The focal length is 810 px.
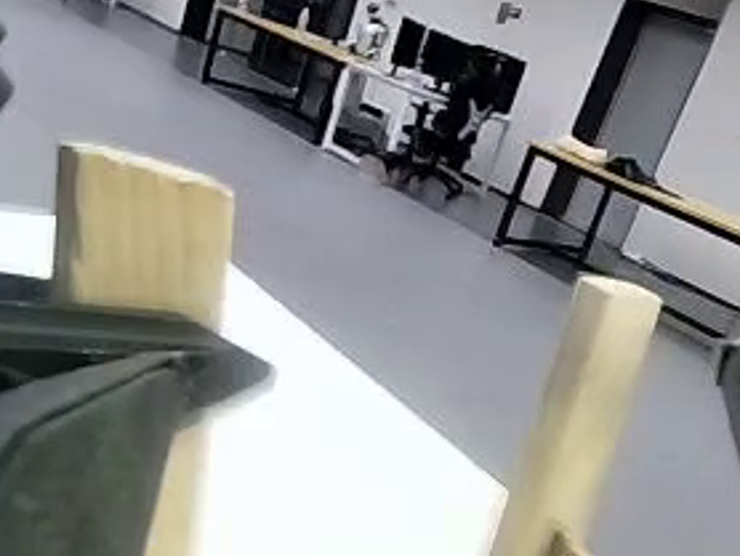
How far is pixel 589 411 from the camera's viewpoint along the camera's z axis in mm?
257

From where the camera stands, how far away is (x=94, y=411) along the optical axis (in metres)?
0.082

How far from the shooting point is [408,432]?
613 mm

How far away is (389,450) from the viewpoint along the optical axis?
0.582m

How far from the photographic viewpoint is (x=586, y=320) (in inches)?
9.93

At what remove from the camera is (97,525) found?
8.2cm

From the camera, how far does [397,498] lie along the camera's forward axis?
0.532 metres

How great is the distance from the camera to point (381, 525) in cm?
50.1

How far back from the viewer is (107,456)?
84 mm
